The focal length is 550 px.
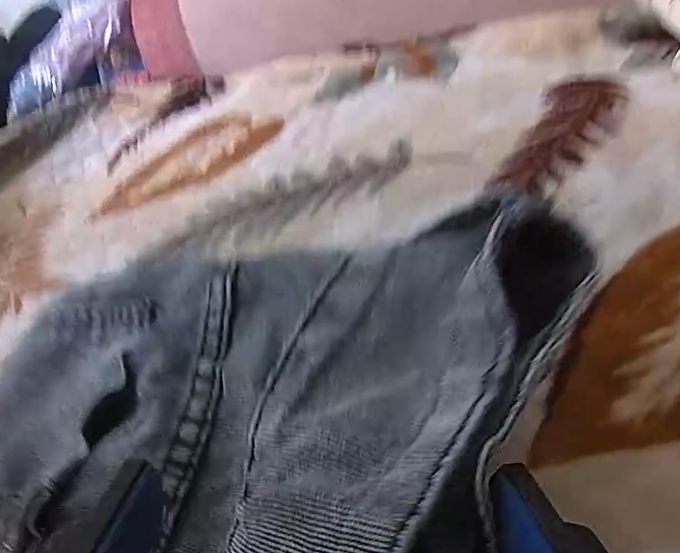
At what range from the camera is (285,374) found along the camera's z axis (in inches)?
6.14

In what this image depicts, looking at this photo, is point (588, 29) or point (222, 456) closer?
point (222, 456)

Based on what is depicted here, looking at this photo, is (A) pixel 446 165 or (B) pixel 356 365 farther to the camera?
(A) pixel 446 165

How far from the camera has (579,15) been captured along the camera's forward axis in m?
0.398

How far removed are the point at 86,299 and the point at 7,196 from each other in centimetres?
39.4

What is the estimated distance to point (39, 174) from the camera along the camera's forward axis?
0.528 metres

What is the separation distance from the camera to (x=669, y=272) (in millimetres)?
222

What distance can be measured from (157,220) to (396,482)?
1.064 feet

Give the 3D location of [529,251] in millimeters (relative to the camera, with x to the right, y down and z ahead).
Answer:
(53, -7, 147)

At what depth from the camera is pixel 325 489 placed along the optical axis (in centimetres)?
12.0

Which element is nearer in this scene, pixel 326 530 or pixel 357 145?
pixel 326 530

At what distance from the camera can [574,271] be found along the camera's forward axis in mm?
147

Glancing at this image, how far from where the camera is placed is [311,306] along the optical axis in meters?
0.170

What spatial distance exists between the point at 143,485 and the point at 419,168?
273 mm

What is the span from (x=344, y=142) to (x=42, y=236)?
0.283 m

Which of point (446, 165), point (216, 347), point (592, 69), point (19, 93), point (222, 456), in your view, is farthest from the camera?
point (19, 93)

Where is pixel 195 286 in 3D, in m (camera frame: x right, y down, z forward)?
(-0.054, 0.003, 0.203)

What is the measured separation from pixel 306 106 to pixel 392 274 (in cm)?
31.4

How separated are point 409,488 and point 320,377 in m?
0.048

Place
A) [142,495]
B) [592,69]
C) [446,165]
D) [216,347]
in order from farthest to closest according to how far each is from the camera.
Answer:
[592,69] > [446,165] > [216,347] > [142,495]

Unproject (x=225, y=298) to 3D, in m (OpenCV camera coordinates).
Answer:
(-0.040, 0.007, 0.190)

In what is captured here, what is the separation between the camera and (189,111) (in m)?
0.531

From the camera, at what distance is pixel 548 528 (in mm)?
83
